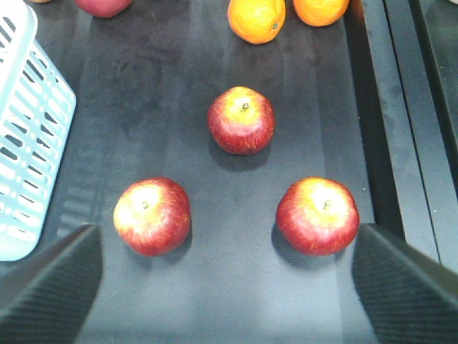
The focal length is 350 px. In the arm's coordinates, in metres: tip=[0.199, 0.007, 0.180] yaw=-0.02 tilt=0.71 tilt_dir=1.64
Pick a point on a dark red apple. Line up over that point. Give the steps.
Dark red apple: at (317, 211)
Where the gripper would land: (243, 273)
Error right in the picture ≈ 0.069 m
Error up in the picture ≈ 0.053 m
Picture right, in the arm's axes = (cos(yaw), sin(yaw)) = (cos(-0.02), sin(-0.02)) = (1.000, -0.020)
Picture up, in the arm's axes = (-sin(yaw), cos(yaw)) = (0.020, 1.000)
Move = error right × picture right + error up × picture up = 0.069 × (1.000, -0.020) + 0.053 × (0.020, 1.000) = (0.070, 0.052) m
New position = tip + move = (0.199, 0.007) + (0.070, 0.052) = (0.269, 0.059) m
Distance to move = √(0.070² + 0.052²) = 0.087 m
Lined up to begin with (within 0.02 m)? 0.087 ≥ 0.02, so no
